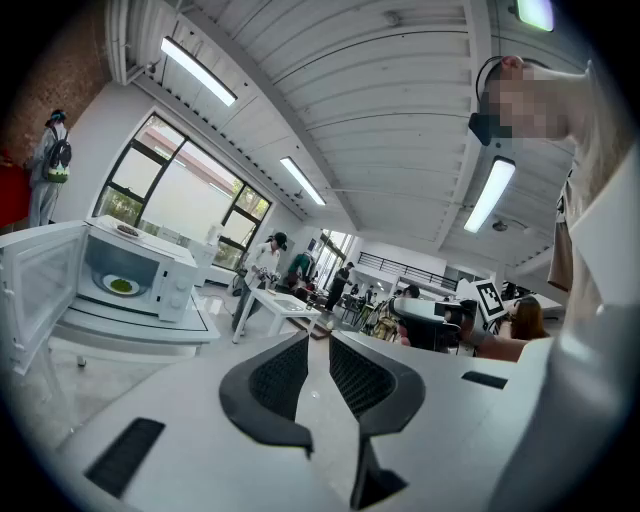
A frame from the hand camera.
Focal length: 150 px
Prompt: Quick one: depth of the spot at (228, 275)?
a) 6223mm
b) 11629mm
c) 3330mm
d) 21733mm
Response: c)

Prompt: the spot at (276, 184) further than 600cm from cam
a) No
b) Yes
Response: a)

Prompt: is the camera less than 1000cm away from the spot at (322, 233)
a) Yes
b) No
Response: a)

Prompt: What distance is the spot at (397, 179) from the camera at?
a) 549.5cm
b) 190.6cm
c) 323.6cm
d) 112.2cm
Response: b)

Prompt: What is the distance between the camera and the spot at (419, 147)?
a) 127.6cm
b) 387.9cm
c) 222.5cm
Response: a)

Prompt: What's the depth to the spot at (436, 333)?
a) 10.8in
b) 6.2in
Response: b)

